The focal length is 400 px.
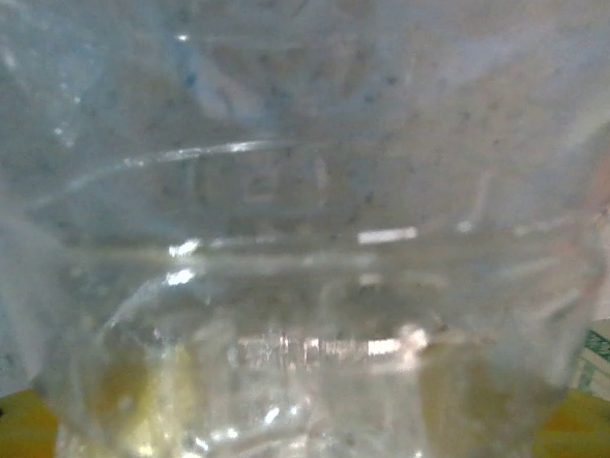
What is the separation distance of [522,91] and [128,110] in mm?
80

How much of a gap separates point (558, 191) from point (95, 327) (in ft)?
0.355

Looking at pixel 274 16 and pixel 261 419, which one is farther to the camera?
pixel 261 419

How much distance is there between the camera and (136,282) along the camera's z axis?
8.4 cm

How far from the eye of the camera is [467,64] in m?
0.081

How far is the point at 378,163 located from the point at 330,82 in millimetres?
19

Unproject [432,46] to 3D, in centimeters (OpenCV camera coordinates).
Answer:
(2.5, -3.6, 7.9)

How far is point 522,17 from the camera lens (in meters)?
0.080

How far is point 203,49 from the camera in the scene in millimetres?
73

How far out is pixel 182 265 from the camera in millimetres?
84

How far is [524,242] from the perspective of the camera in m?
0.098

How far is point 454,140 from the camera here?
86 millimetres

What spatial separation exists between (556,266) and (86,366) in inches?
4.42

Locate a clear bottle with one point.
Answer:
(307, 242)

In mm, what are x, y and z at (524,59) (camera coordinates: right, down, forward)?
(45, -35, 83)

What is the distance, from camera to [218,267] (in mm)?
86

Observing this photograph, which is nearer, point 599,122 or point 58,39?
point 58,39
